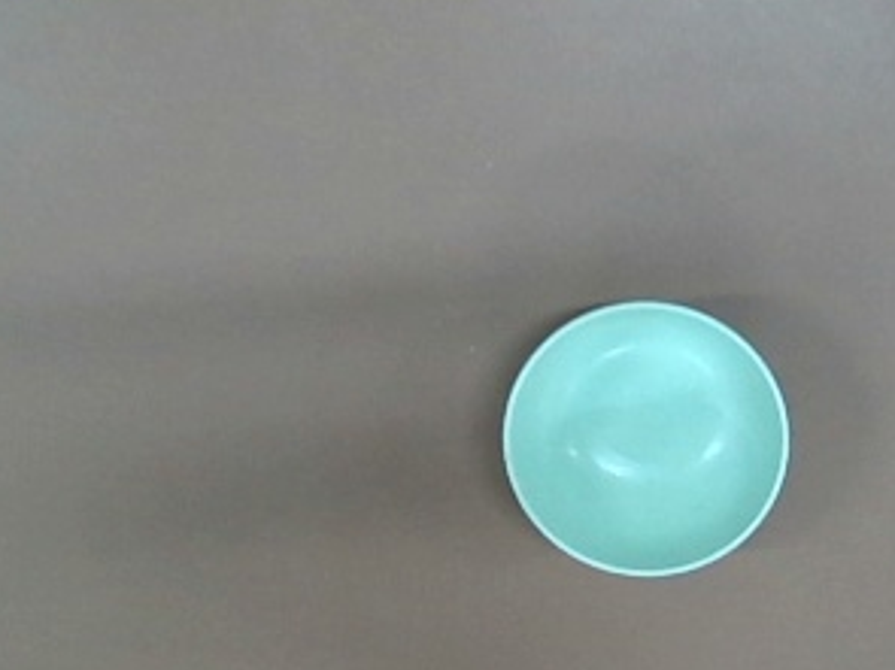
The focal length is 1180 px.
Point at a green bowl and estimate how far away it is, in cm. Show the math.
Location: (647, 413)
Opposite edges: (505, 439), (787, 439)
Size in pixels = 787 − 505 = 282 px
True size ≈ 13.8 cm
Distance from the camera = focal length × true size / size in pixels = 1180 × 13.8 / 282 = 57.7 cm
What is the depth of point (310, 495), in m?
0.62
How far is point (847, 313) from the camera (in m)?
0.59
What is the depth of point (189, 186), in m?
0.60
